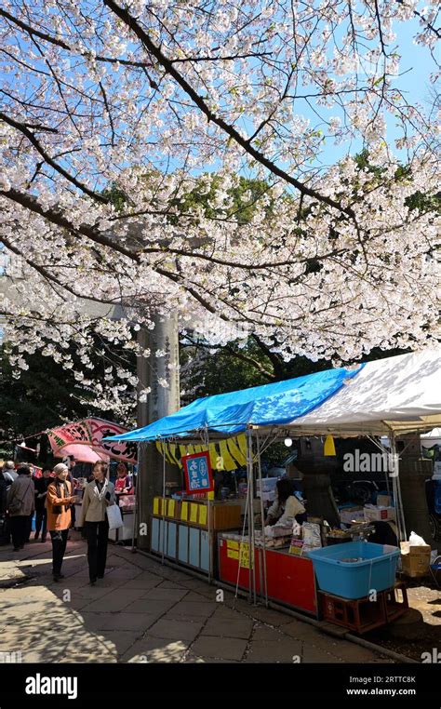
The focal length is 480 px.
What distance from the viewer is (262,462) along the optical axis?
2295 centimetres

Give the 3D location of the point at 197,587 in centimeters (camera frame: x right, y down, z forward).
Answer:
(-36, 366, 756)

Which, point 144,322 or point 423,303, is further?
point 144,322

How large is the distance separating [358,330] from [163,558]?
5.74 metres

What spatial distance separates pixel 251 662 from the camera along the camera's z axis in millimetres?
4676

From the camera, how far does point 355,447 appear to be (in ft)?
58.0

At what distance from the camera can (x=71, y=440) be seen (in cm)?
1208

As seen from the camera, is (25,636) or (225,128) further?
(25,636)

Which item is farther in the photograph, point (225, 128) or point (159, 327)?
point (159, 327)

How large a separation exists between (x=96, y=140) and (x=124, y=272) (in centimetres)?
220

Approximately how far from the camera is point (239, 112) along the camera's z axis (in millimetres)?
4539

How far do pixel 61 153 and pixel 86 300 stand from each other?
23.3 feet

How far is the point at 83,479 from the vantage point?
15.9 m

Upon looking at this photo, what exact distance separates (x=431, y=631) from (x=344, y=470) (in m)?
12.3

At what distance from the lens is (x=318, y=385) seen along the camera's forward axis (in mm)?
7176

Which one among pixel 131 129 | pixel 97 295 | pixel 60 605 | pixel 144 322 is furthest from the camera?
pixel 144 322

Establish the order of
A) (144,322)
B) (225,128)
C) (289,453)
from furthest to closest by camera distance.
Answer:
(289,453)
(144,322)
(225,128)

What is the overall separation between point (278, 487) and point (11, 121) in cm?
739

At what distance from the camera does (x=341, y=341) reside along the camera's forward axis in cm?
786

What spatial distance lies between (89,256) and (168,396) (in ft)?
18.1

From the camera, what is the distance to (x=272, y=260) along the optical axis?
708 centimetres

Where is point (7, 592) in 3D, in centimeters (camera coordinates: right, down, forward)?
(-328, 367, 743)

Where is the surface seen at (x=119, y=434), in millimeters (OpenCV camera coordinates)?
(-2362, 1883, 11258)
